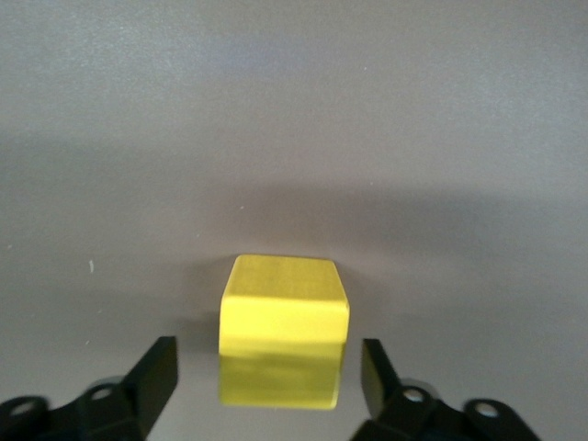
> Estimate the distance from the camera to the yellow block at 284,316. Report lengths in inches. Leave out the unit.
5.4
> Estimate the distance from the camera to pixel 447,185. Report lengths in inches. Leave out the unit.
6.9
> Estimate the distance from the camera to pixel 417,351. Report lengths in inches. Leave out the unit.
7.8
